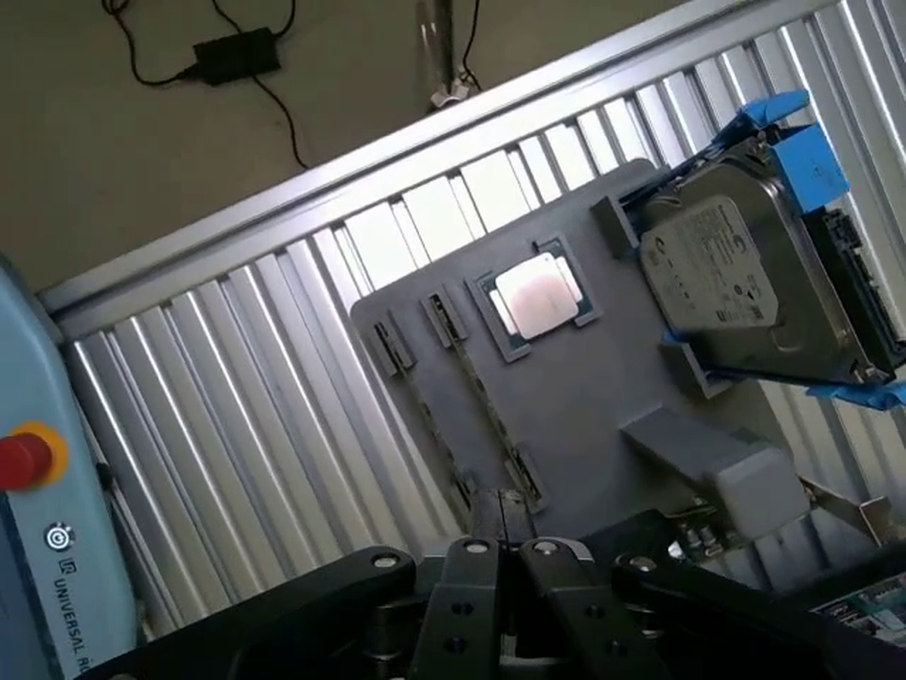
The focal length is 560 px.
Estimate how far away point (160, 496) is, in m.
0.358
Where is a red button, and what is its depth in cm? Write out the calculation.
Location: (26, 456)
Edge pixels: (26, 434), (26, 488)
Apparent span = 488 - 434 = 54 px
True span ≈ 2.9 cm
Distance = focal length × true span / apparent span = 560 × 2.9 / 54 = 30.1 cm
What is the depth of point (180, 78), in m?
1.196
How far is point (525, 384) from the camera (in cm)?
34.3
